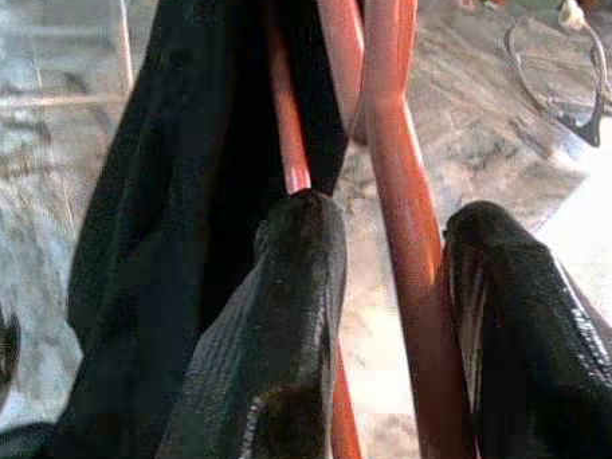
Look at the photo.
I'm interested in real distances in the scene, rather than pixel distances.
The straight-line distance between the spot at (392, 443) and the spot at (588, 317) is 90.5 centimetres.
Between the spot at (301, 317) and the spot at (392, 443), the nearer to the camera turns out to be the spot at (301, 317).
Given the spot at (67, 239) and the spot at (588, 317), the farther one from the lens is the spot at (67, 239).
Of the spot at (273, 317) and the spot at (0, 133), the camera is farther from the spot at (0, 133).
From the viewpoint of this photo, the spot at (87, 112) is 121.3 centimetres away.
